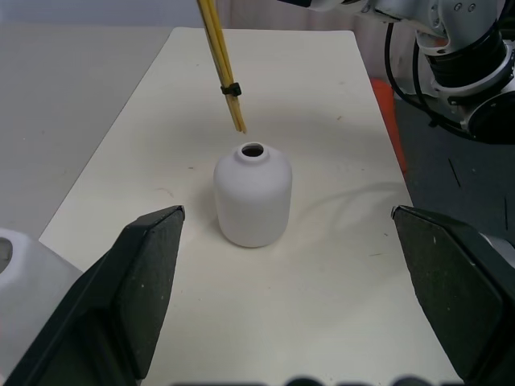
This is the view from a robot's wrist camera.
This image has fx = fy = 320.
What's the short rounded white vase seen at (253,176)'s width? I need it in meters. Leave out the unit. 0.064
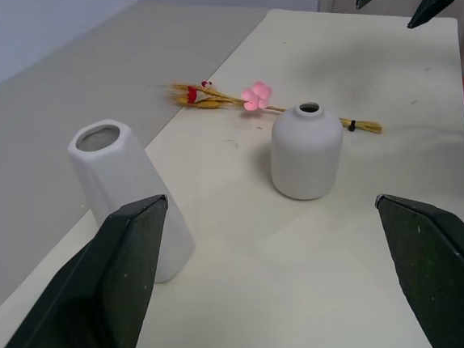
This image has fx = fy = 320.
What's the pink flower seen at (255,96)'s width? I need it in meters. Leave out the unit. 0.037
